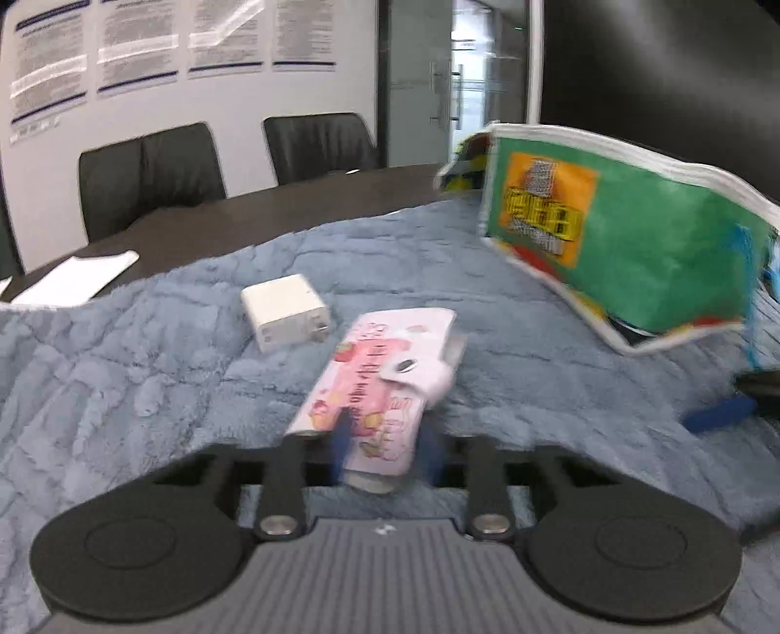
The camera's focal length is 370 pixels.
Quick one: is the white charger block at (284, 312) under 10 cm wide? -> Yes.
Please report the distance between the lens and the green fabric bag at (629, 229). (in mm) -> 204 mm.
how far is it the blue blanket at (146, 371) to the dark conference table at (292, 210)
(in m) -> 0.421 m.
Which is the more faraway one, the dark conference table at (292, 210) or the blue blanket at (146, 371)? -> The dark conference table.
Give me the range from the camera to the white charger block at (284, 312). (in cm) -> 22.1 cm.
